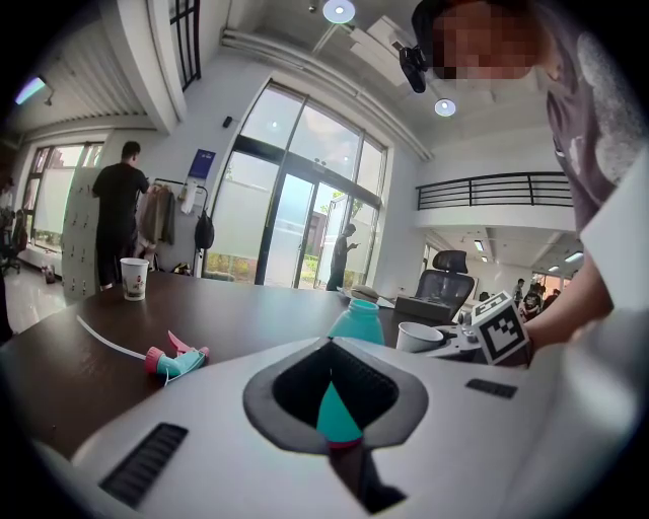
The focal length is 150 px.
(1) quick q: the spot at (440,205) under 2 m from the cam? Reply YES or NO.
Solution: NO
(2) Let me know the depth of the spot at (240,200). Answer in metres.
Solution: 2.21
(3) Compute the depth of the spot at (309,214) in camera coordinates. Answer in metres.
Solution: 2.77
